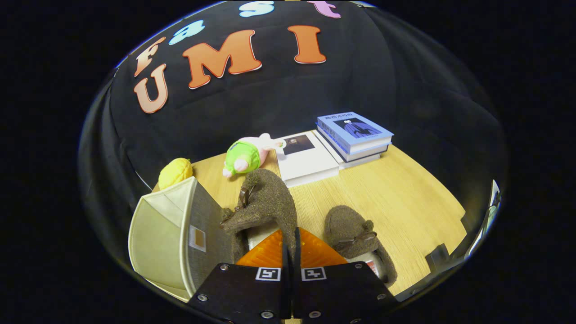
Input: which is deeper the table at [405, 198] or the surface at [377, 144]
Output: surface at [377, 144]
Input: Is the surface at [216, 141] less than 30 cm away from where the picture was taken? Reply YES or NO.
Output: NO
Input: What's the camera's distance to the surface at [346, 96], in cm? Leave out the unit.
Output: 69.0
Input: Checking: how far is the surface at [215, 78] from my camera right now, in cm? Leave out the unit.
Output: 48.7
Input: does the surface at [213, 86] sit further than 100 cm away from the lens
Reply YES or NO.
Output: NO
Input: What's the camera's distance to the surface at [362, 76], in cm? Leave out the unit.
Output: 60.0
